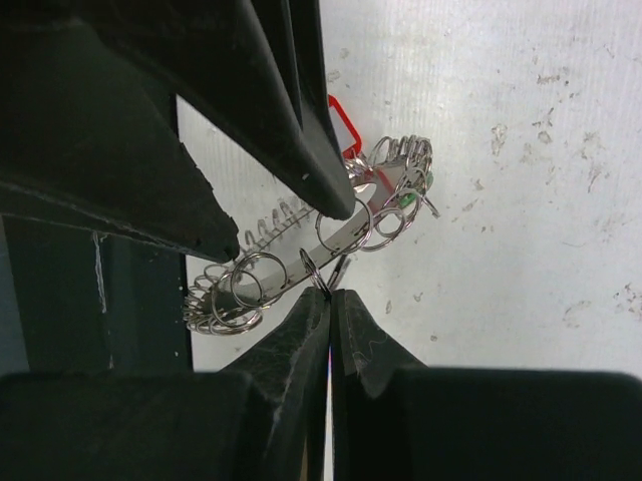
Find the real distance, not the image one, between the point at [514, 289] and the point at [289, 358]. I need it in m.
0.290
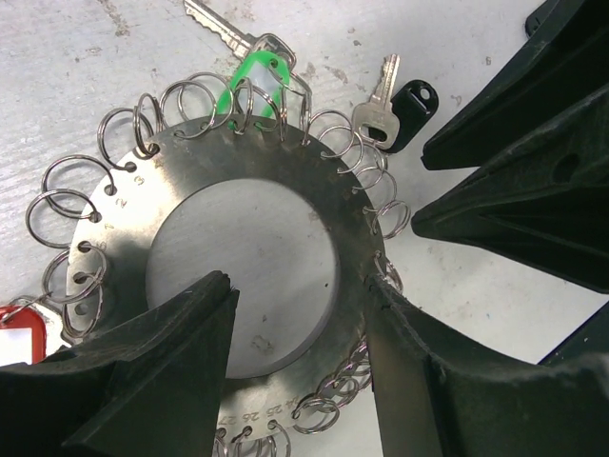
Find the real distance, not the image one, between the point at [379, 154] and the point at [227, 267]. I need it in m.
0.096
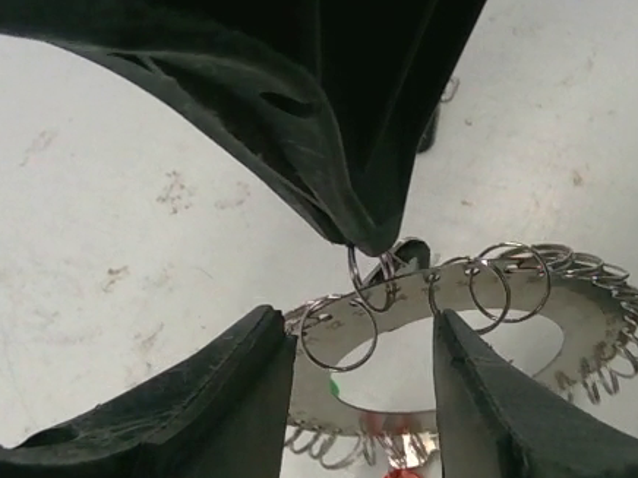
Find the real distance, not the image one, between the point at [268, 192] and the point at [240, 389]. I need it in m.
0.328
